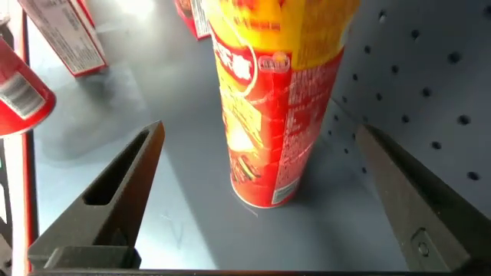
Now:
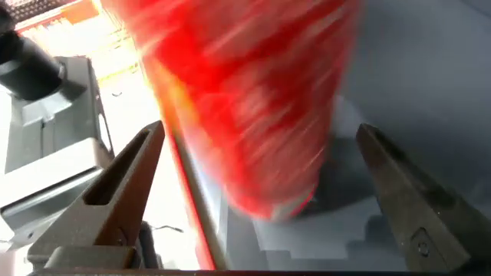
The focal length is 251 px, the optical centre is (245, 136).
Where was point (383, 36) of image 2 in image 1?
hidden
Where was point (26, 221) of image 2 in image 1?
out of view
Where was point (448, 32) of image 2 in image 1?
hidden
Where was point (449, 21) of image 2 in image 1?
hidden
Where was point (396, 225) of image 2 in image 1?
on the gripper
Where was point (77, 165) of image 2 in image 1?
out of view
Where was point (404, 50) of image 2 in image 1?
hidden
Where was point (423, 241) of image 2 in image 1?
on the gripper
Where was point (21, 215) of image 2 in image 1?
out of view
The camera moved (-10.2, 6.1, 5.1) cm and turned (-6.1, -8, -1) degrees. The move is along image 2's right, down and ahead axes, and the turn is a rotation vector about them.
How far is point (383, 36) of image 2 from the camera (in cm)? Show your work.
In image 1: hidden, so can't triangulate
Depth ≈ 24.1 cm
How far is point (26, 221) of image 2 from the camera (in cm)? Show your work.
In image 1: out of view, so can't triangulate
Depth ≈ 30.8 cm
